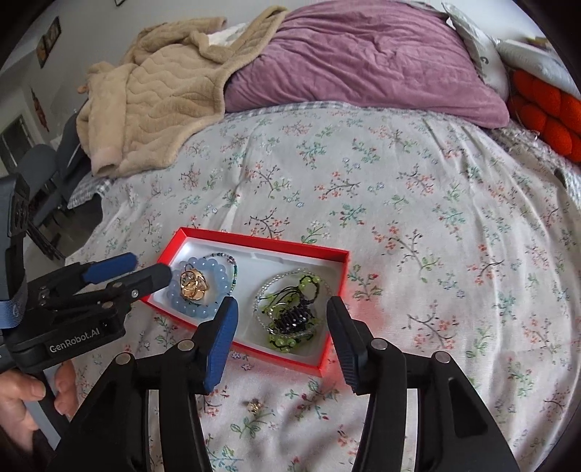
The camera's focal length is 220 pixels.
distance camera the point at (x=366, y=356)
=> Estimated at 0.069 meters.
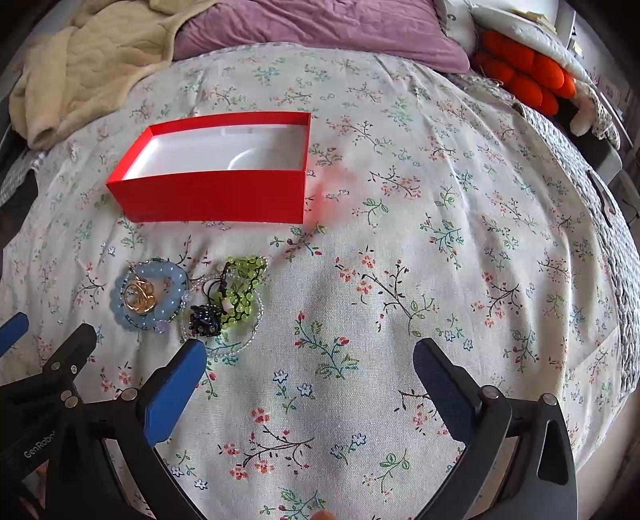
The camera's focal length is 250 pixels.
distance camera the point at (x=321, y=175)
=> Estimated at 0.230 meters.
